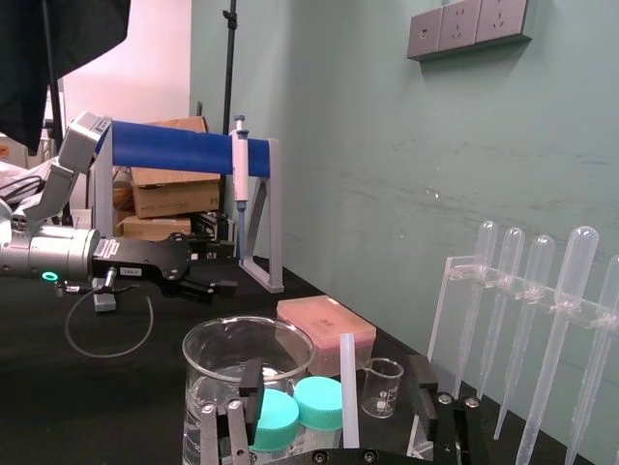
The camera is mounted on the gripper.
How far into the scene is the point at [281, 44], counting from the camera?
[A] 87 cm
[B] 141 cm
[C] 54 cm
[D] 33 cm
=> [B]
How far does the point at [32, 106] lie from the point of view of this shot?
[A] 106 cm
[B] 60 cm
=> [A]
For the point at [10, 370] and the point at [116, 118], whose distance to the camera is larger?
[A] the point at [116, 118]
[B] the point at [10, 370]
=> [A]
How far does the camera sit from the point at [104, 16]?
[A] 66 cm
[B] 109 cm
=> [B]
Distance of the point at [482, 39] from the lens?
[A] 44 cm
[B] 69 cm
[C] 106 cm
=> [B]
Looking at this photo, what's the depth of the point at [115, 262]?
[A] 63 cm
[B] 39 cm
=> [B]
